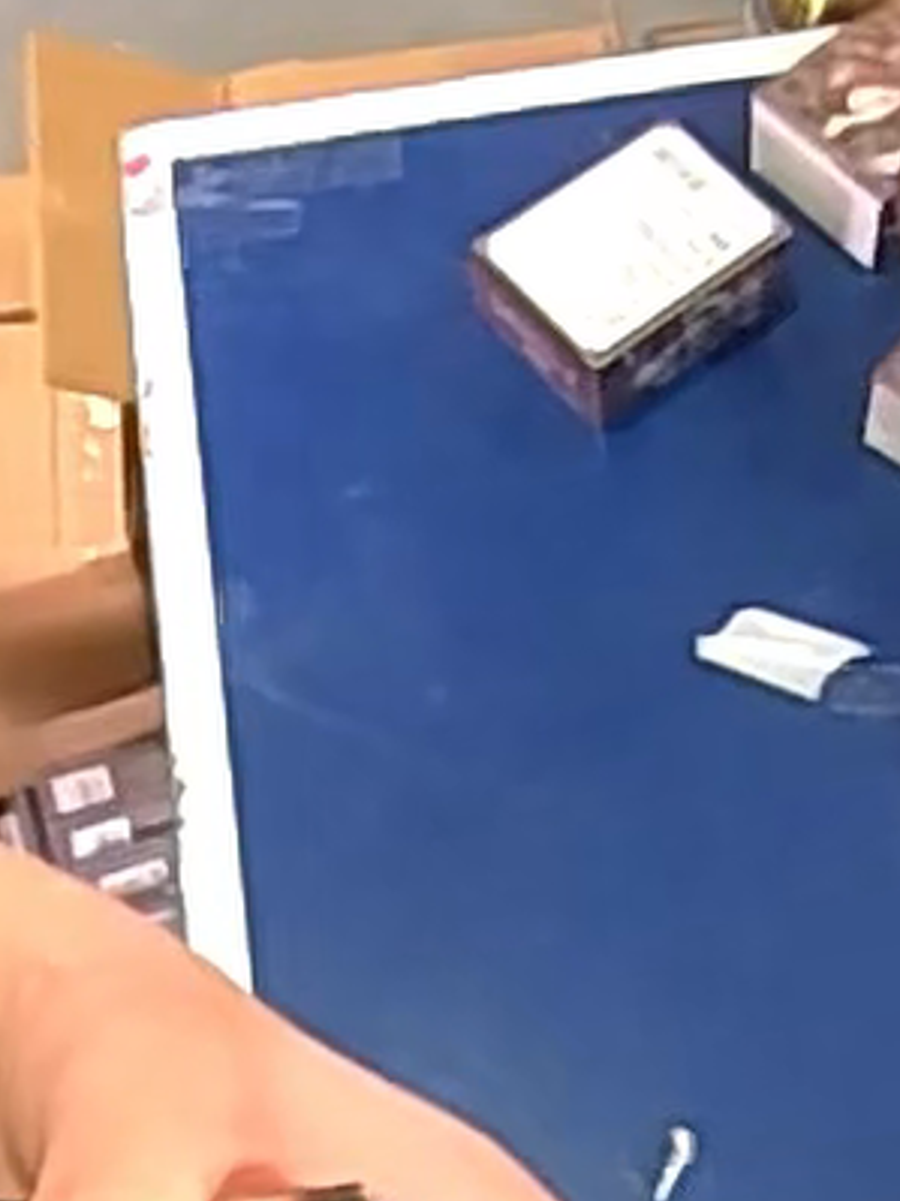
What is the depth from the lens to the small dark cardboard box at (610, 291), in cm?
82.4
